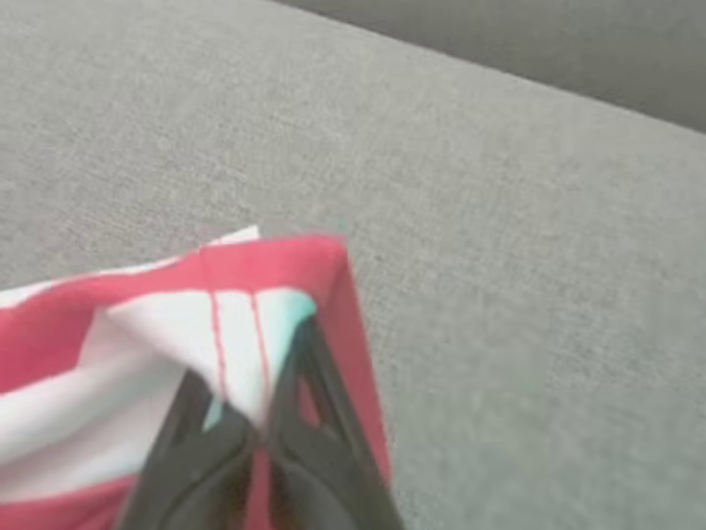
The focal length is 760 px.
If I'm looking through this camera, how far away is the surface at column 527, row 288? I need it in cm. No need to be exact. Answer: 22 centimeters
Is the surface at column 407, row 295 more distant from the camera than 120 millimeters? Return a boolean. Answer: true
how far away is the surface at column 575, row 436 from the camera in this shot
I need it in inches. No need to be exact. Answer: 8 inches
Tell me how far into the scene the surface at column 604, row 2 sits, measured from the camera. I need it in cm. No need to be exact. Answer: 41 centimeters
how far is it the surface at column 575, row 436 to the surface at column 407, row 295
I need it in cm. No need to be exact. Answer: 6 centimeters
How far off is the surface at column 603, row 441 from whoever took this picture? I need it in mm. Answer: 198 millimeters
